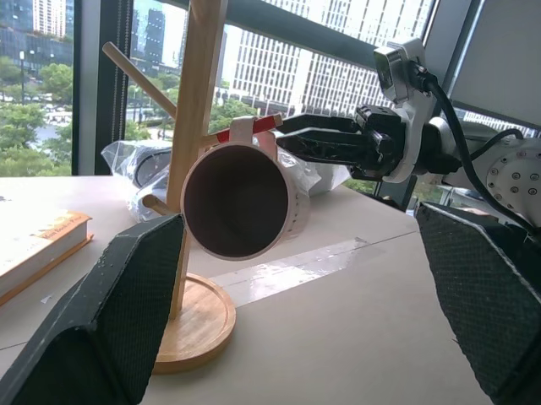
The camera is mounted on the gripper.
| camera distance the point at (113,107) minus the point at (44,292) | 417 millimeters. |
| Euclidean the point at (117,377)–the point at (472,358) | 75 millimeters. |
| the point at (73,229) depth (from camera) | 372 millimeters. |
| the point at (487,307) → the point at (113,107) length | 807 millimeters. |
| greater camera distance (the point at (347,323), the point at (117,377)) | The point at (347,323). |
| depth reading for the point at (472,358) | 74 millimeters. |
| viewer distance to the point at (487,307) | 67 millimeters. |
